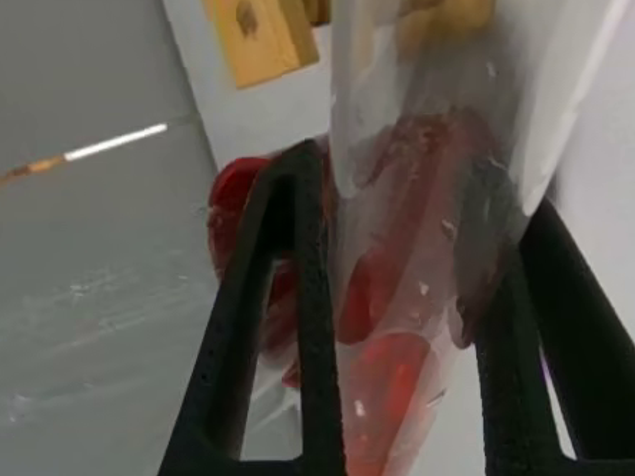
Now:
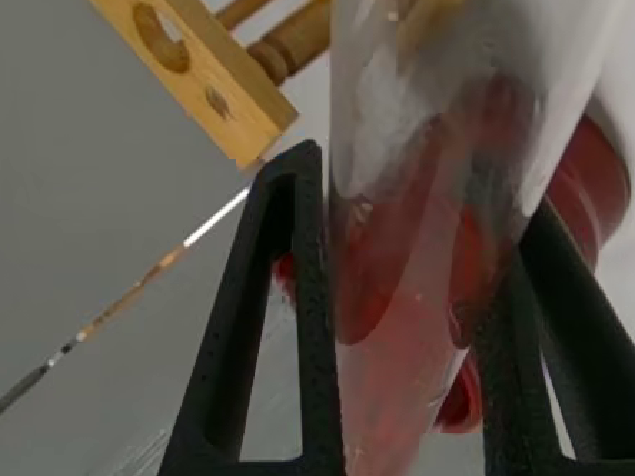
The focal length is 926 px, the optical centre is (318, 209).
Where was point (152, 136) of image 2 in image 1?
[104, 35]
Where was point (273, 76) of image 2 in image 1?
[315, 16]
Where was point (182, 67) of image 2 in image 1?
out of view
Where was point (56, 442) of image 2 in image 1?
out of view
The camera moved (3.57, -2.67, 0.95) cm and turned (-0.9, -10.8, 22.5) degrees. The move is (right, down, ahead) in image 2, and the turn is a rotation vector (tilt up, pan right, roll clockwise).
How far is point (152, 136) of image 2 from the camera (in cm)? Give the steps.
Match in image 1: (104, 35)
Lens distortion: small
Corrected for the turn = (104, 35) rotated by (0.9, 10.8, -22.5) degrees = (226, 85)
Shift in x = 226 - 152 = 74 px
Pixels from centre = 226 - 318 = -92 px
Depth = (focal length * move right - pixels from centre * move ahead) / shift = (926 * 3.57 - (-92) * 0.95) / 74 = (3305.82 - (-87.4)) / 74 = 3393.22 / 74 = 45.9 cm
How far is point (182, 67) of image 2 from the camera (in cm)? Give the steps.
Match in image 1: out of view, so can't triangulate
Depth by eye ~ 25.9 cm
